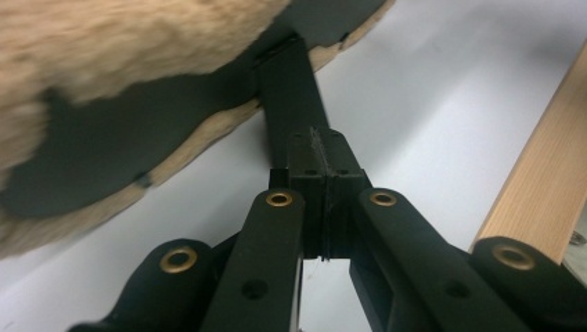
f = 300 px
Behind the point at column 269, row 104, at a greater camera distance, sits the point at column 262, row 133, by three centimetres.
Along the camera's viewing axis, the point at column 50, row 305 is fifteen centimetres out.
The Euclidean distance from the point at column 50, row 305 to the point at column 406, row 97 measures twenty-six centimetres.
